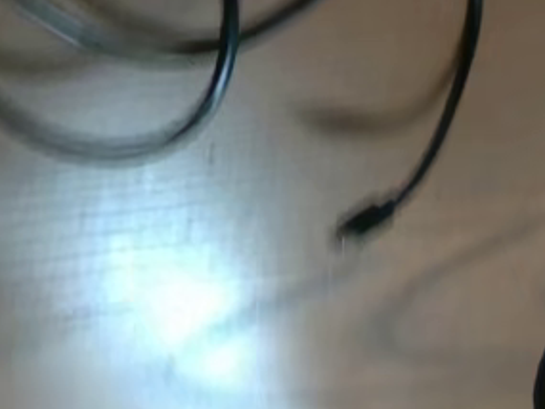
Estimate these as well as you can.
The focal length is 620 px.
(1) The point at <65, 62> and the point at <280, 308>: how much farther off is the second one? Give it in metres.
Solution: 0.065 m.
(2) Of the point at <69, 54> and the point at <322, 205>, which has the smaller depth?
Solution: The point at <69, 54>.
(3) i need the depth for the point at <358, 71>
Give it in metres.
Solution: 0.226 m.
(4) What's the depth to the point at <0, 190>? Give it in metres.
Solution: 0.211 m.
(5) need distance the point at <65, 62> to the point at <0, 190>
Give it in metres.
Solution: 0.050 m.
